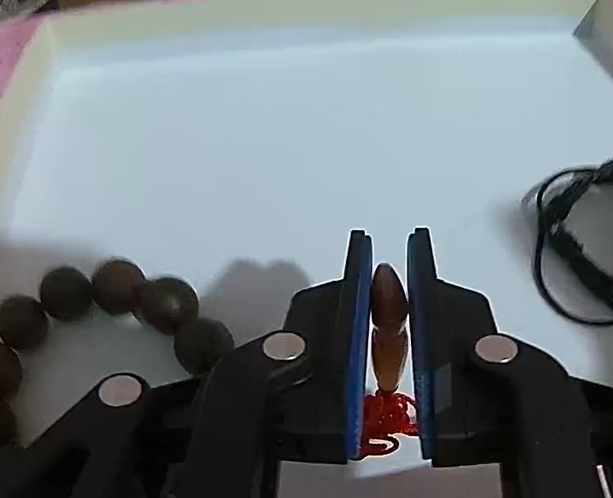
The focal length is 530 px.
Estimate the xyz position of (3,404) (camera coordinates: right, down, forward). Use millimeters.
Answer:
(-98, 56, 146)

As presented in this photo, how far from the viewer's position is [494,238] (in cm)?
19.4

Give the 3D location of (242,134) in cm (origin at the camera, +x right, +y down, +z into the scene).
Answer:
(-2.9, -5.0, 22.9)

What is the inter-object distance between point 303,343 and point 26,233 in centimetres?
16.2

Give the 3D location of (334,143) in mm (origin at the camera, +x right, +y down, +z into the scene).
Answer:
(12, -46, 226)

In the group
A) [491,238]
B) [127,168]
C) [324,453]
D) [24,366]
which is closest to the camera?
[324,453]

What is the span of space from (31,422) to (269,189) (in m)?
0.129

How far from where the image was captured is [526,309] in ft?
0.575

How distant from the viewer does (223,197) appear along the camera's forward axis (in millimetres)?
208

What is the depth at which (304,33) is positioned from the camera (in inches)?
10.31

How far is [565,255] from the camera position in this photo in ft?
0.587

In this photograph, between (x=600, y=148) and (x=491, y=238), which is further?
(x=600, y=148)

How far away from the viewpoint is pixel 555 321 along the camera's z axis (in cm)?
17.2

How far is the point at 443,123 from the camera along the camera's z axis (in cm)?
23.2

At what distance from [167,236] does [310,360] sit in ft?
0.426

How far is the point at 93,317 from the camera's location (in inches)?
6.86

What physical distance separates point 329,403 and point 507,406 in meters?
0.025

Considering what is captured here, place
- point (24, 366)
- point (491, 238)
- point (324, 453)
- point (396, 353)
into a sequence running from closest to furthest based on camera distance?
point (324, 453) → point (396, 353) → point (24, 366) → point (491, 238)

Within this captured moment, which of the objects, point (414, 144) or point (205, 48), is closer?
point (414, 144)

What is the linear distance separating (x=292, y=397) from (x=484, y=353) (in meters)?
0.030

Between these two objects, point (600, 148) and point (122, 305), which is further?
point (600, 148)

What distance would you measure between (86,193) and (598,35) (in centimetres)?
29.2

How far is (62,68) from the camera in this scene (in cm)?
25.4
